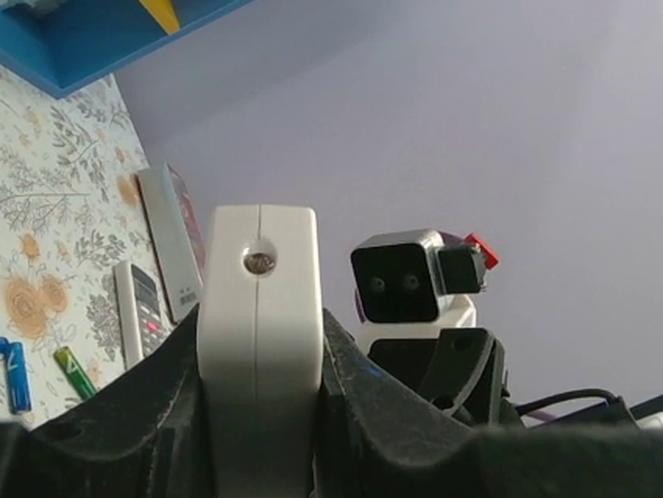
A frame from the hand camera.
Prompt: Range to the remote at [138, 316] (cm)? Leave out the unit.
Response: 52.1

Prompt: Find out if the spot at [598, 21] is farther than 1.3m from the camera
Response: Nope.

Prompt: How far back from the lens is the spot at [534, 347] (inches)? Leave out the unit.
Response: 30.3

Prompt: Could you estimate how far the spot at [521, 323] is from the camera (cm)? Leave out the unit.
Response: 77.1

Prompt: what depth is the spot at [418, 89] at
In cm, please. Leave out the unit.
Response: 78.8

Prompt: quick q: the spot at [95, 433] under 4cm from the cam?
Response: Nope.

